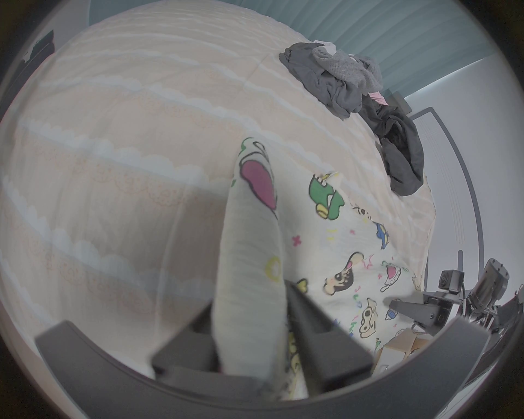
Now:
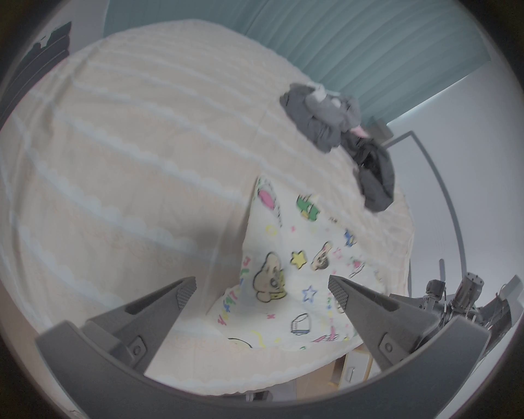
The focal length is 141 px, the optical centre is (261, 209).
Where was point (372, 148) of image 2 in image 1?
[397, 118]
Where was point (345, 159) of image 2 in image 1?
[366, 130]
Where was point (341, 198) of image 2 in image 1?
[366, 178]
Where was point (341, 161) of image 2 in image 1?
[362, 131]
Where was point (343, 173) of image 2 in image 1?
[365, 146]
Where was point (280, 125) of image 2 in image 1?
[279, 81]
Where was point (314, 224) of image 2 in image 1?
[335, 225]
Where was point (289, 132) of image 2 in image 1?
[293, 89]
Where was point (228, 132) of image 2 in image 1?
[196, 88]
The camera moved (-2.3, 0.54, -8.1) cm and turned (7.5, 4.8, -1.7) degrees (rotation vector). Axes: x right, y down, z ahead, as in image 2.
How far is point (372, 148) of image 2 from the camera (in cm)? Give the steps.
Match in image 1: (397, 118)
Lens distortion: too large to triangulate
Depth ≈ 41.9 cm
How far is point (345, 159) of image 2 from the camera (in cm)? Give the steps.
Match in image 1: (366, 130)
Lens distortion: too large to triangulate
Depth ≈ 43.7 cm
